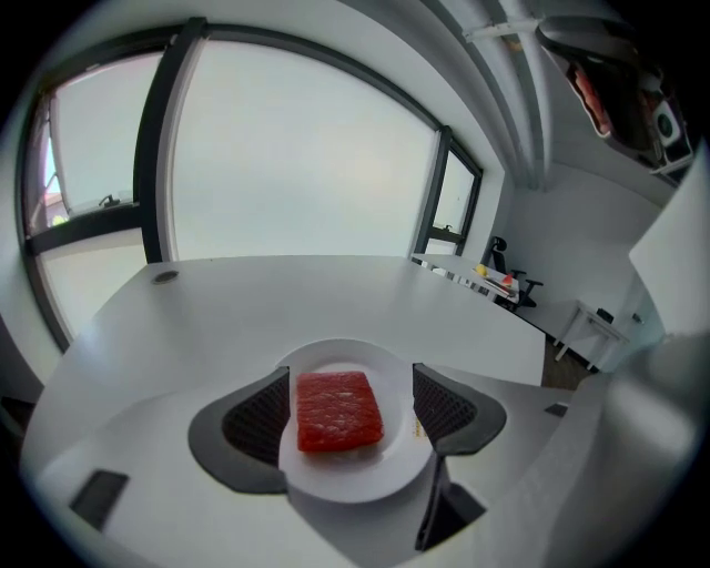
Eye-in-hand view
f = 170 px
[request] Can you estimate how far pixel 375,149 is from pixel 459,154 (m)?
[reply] 0.951
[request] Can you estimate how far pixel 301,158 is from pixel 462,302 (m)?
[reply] 0.860
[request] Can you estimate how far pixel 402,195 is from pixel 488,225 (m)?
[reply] 1.296
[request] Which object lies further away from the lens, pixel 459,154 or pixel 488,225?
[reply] pixel 488,225
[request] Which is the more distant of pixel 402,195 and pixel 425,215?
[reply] pixel 425,215
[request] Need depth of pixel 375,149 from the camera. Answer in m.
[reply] 0.809
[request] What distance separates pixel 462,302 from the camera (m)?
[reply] 0.397
